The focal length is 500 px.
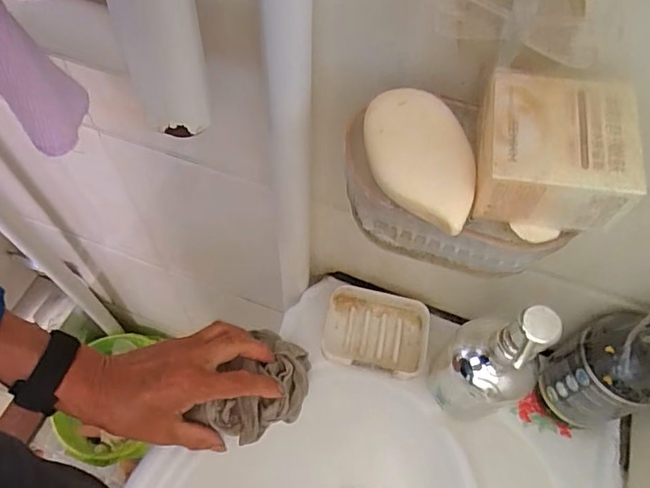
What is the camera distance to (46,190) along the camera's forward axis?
2.263 feet

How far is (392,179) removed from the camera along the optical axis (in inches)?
10.08

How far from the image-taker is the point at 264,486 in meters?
0.534

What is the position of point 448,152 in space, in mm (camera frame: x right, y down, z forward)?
(65, -49, 268)

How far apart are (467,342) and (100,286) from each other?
79.6 centimetres

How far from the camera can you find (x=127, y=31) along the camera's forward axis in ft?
0.969

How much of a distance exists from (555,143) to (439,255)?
9.0 centimetres

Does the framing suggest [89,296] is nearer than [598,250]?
No

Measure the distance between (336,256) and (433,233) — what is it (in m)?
0.267

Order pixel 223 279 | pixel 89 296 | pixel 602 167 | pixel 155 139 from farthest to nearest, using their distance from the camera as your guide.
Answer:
pixel 89 296 → pixel 223 279 → pixel 155 139 → pixel 602 167

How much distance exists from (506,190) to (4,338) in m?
0.364

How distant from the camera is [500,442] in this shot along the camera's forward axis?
1.660 ft

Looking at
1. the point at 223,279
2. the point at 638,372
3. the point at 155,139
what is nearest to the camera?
the point at 638,372

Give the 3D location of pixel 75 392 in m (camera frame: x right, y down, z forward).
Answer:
(-0.199, 0.119, 0.390)

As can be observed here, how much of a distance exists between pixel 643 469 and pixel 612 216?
0.333 m

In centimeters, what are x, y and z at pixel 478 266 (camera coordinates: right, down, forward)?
(9.0, 1.3, 29.8)

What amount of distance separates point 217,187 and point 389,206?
288mm

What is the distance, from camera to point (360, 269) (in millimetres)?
547

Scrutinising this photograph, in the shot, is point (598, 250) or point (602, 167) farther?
point (598, 250)

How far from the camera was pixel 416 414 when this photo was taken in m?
0.516

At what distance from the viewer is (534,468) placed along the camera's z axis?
49.1cm

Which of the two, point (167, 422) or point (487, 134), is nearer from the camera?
point (487, 134)

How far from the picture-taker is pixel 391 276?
20.98 inches
